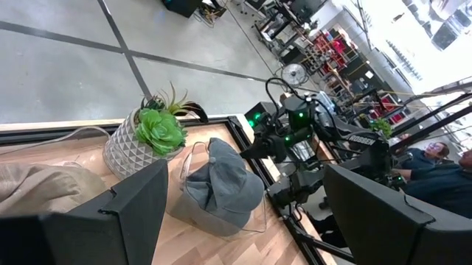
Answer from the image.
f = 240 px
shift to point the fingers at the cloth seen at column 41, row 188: left: 11.1 inches, down: 4.9 inches
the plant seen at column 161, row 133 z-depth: 18.5 inches
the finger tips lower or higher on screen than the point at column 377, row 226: higher
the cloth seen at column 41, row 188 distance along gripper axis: 7.3 inches
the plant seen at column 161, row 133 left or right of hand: left
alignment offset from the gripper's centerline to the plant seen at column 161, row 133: left: 6.4 inches, down: 4.1 inches
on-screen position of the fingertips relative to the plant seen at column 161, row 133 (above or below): below
